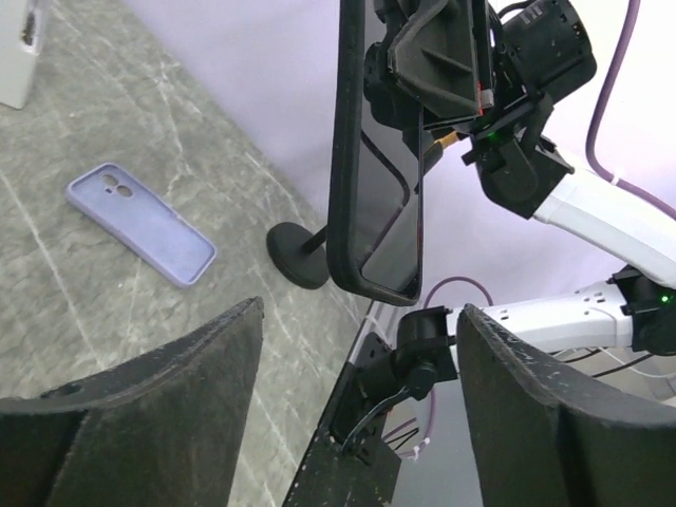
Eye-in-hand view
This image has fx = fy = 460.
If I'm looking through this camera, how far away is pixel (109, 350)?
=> Maybe 40.4 centimetres.
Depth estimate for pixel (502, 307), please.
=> About 50.9 centimetres from the camera.
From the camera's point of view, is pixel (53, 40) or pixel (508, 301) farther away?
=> The farther one is pixel (508, 301).
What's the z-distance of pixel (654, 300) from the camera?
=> Close to 42.6 centimetres.
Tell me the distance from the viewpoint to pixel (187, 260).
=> It's 52.1 centimetres away.
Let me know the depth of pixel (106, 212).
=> I'd say 48.0 centimetres.
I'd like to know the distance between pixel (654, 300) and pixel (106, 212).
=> Roughly 55.8 centimetres in a straight line.
